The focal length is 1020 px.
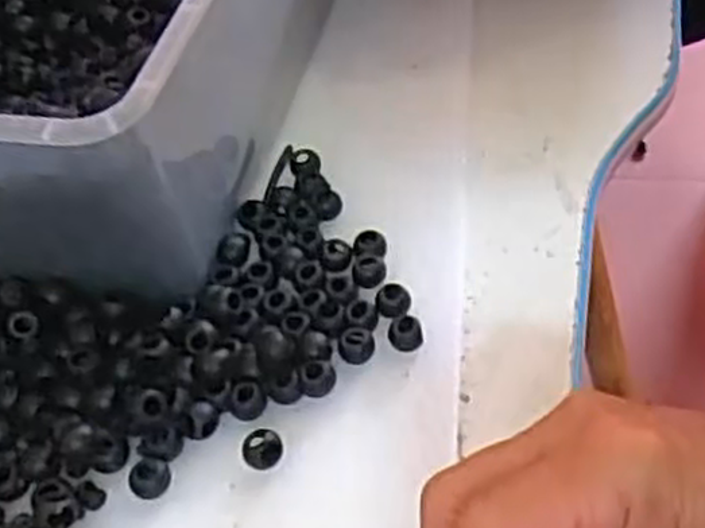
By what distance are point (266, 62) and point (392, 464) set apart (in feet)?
0.79

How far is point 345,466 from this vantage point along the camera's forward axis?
16.48 inches

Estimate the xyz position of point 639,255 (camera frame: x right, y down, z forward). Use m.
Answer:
(0.392, -0.012, 1.340)

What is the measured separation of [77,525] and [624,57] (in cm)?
36.3

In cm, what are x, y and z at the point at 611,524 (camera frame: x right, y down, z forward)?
(7.0, 6.9, 26.9)

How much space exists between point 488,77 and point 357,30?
0.09 meters

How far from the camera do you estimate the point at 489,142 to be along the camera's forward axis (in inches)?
20.98

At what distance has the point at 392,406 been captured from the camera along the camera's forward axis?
1.423ft

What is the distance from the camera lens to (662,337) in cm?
136.1

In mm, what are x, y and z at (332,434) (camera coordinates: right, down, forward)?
(-6, 69, 429)

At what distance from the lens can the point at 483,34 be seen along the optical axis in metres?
0.58

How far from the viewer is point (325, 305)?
458 millimetres

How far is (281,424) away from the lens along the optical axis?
0.43 metres

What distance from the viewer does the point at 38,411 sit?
1.485 ft

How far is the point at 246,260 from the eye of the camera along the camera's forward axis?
1.605 feet
